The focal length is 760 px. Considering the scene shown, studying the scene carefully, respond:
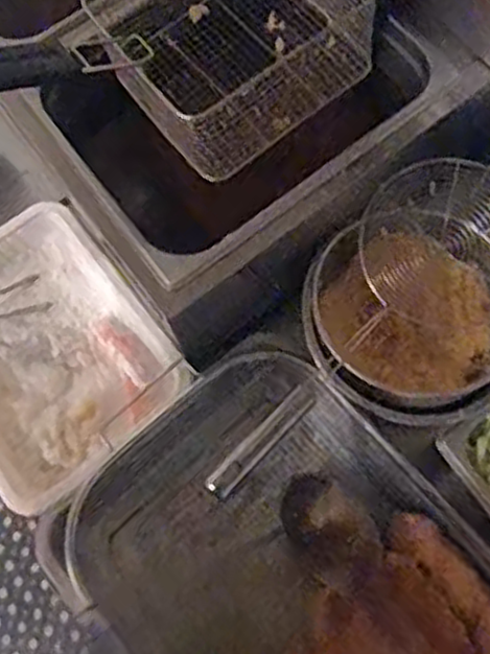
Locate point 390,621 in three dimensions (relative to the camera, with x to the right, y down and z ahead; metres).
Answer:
(0.120, 0.240, 0.667)

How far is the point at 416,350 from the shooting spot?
27.45 inches

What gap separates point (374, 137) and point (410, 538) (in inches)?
13.60

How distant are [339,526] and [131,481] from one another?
7.80 inches

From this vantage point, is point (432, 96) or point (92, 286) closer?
point (432, 96)

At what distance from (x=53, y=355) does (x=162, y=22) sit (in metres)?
0.346

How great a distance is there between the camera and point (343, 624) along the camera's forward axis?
67.8 cm

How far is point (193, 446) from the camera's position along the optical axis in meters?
0.750

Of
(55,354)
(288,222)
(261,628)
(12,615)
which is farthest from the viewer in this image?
(12,615)

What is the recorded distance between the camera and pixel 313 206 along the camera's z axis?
0.633m

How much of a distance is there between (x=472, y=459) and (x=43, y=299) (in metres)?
0.451

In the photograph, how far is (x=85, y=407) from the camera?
2.508 ft

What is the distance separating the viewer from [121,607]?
27.94 inches

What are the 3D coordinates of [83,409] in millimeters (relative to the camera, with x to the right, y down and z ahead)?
(-160, 78, 764)

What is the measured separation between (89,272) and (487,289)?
395 millimetres

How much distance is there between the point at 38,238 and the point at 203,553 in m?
0.352

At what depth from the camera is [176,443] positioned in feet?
2.463

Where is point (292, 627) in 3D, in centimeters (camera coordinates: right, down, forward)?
(4.0, 25.3, 68.9)

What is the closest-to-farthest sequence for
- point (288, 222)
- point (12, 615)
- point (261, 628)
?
point (288, 222) → point (261, 628) → point (12, 615)

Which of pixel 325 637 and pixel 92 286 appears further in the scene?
pixel 92 286

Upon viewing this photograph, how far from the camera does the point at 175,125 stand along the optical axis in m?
0.620

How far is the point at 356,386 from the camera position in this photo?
67.1cm

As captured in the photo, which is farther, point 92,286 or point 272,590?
point 92,286
